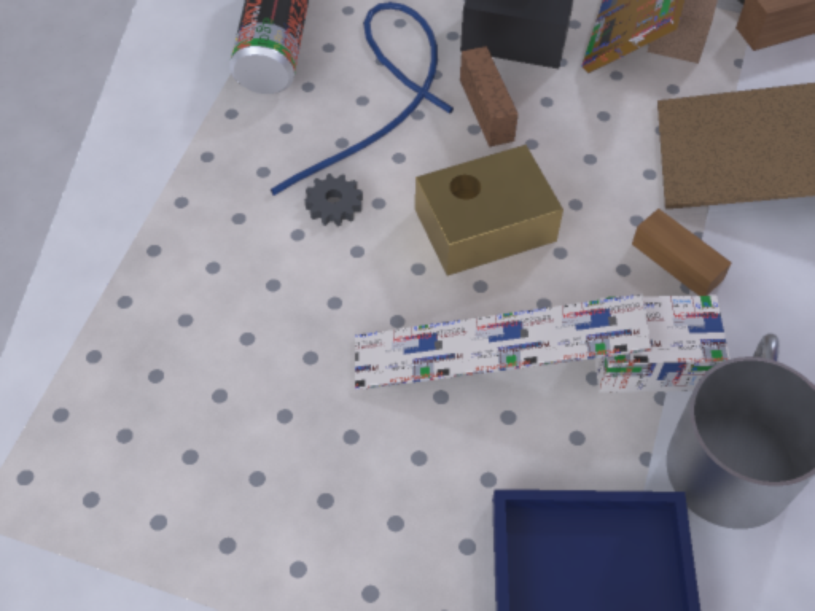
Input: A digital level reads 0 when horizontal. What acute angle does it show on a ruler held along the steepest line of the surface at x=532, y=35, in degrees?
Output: ~90°
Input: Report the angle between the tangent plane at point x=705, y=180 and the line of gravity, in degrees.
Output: ~76°
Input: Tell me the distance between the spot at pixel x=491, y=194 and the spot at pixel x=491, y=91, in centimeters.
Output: ~10.9 centimeters
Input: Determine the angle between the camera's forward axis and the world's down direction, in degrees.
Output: ~32°
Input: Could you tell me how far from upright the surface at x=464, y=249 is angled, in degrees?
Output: ~1°
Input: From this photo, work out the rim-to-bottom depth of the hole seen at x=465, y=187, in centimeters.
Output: ~1.7 centimeters
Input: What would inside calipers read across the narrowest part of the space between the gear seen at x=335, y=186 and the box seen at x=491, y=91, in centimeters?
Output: ~11.3 centimeters
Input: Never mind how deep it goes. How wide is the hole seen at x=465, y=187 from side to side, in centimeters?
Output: ~2.4 centimeters
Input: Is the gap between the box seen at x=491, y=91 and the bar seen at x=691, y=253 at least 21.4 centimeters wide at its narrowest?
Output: no
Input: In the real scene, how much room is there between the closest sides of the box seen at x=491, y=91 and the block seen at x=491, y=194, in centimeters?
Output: ~3.6 centimeters
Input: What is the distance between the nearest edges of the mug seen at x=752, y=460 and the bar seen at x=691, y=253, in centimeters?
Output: ~6.4 centimeters
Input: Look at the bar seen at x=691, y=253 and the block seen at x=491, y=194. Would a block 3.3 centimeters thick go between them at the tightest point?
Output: yes
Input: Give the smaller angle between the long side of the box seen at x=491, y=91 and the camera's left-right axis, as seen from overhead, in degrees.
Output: ~73°
